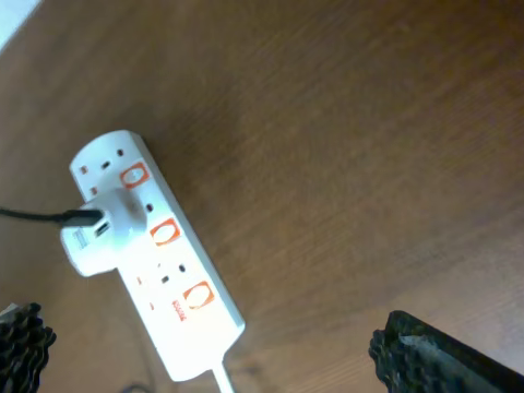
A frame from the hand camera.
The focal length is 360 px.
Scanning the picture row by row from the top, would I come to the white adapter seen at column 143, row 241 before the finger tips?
Yes.
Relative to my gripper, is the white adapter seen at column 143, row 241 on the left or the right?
The white adapter seen at column 143, row 241? left.
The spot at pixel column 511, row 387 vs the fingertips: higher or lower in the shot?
In the shot, the spot at pixel column 511, row 387 appears lower than the fingertips.
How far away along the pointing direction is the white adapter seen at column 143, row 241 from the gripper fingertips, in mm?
About 164 mm, forward only.
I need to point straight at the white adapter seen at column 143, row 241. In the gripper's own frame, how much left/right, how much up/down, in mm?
The gripper should go 58 mm to the left and 76 mm down.
